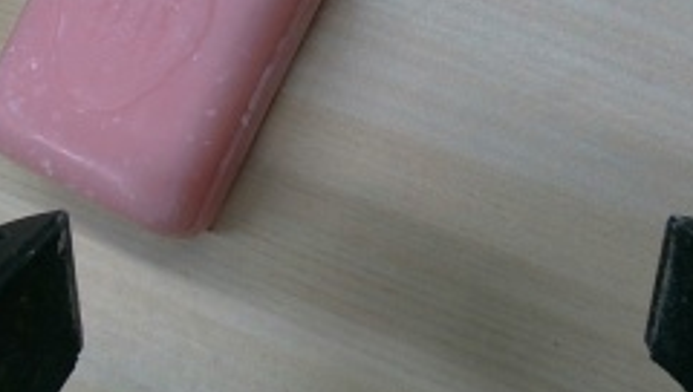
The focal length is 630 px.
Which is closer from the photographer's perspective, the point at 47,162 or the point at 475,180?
the point at 47,162

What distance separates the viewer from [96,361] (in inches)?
5.90

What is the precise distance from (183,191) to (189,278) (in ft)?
0.11

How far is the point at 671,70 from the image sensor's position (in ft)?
0.47

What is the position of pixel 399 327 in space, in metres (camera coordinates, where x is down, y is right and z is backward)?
(0.030, 0.012, -0.144)

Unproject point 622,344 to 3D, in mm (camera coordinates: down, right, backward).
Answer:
(32, 60, -140)

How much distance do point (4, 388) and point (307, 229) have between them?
0.277ft

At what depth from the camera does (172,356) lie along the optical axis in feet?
0.49

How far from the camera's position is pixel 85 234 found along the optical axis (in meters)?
0.15

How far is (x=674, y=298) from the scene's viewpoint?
0.09 meters

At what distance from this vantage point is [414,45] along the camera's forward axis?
0.491ft

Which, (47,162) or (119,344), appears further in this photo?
(119,344)

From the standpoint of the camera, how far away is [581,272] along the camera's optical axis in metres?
0.14

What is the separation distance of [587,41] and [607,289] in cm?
5.6

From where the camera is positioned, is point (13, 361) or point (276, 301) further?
point (276, 301)

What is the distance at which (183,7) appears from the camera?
12.5cm

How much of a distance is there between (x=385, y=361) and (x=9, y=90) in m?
0.10

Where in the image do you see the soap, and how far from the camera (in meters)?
[162, 33], 0.125 meters
